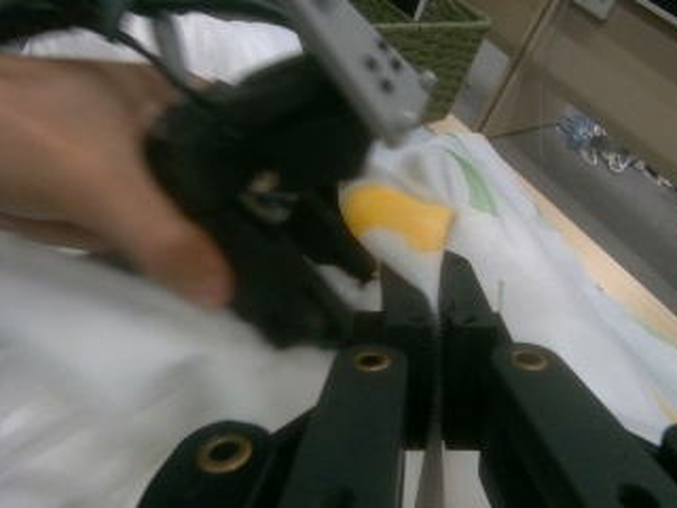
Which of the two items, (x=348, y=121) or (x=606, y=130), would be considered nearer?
(x=348, y=121)

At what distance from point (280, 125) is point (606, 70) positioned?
1597 mm

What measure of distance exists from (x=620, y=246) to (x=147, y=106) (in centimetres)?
183.4

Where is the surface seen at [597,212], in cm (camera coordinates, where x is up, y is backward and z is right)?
(16.2, -171.7, 101.7)

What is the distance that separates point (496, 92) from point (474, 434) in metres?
1.815

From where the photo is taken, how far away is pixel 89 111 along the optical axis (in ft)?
0.468

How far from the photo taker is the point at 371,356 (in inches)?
2.85

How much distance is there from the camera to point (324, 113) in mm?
132

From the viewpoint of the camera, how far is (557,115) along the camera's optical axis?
192.5 cm

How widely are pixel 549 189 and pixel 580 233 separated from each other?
1.411 meters

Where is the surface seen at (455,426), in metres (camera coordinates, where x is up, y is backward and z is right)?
(-0.030, -0.078, 0.020)

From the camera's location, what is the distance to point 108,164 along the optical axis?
0.137 meters

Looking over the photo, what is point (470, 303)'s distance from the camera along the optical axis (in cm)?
8.5

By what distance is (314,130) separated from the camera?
13.6 cm

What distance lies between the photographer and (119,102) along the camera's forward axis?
0.149 meters

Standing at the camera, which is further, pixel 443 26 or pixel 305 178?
pixel 443 26

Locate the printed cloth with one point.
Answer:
(521, 263)

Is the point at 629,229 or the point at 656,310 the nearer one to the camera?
the point at 656,310
